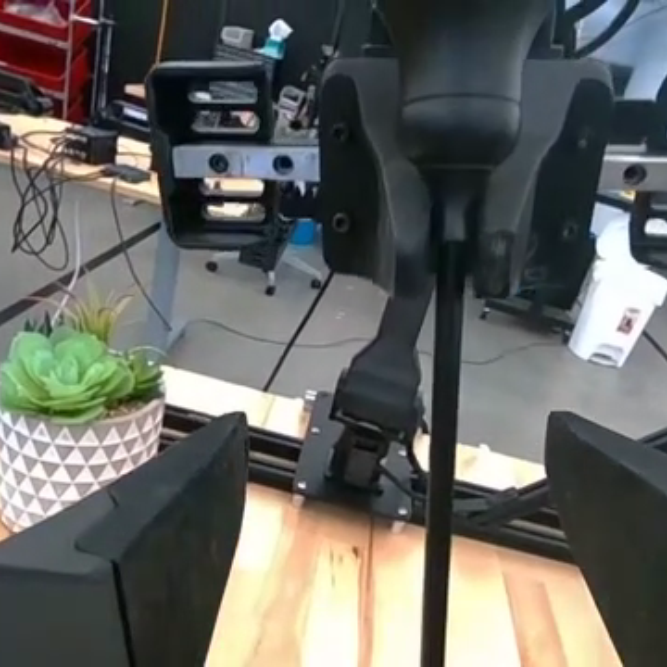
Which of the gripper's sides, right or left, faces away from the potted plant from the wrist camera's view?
right

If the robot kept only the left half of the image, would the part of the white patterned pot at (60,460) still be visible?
yes

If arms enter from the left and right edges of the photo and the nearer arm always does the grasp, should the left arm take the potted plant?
yes

